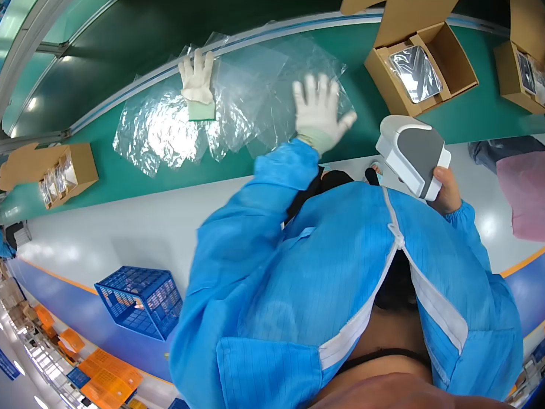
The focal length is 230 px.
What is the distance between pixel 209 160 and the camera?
1.740ft

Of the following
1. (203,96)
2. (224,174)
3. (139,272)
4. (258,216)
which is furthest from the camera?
(139,272)

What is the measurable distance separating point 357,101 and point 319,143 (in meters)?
0.142

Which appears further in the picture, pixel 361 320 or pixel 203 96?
pixel 203 96

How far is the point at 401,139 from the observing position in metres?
0.254

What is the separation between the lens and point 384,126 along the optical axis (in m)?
0.313

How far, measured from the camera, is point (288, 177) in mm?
378

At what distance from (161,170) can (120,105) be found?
271 mm

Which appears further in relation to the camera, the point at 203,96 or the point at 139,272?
the point at 139,272

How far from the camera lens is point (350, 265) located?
193mm

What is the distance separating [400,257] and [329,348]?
99 millimetres

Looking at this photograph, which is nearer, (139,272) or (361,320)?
(361,320)

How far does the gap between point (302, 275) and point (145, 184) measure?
593 millimetres

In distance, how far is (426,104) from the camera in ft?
1.054

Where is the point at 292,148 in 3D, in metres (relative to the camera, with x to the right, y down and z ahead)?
(0.036, -0.096, 0.388)

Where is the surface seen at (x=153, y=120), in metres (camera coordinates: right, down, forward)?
(-0.325, -0.228, 0.535)

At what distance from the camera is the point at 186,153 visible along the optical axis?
539mm

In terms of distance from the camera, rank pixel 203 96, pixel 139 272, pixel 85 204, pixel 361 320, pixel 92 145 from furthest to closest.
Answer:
1. pixel 139 272
2. pixel 85 204
3. pixel 92 145
4. pixel 203 96
5. pixel 361 320

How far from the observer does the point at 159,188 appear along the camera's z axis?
602 mm

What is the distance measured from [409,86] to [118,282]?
3.536 m

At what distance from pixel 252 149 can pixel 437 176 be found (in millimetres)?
382

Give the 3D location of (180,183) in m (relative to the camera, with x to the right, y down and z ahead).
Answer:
(-0.247, -0.056, 0.576)

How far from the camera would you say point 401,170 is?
0.281 meters
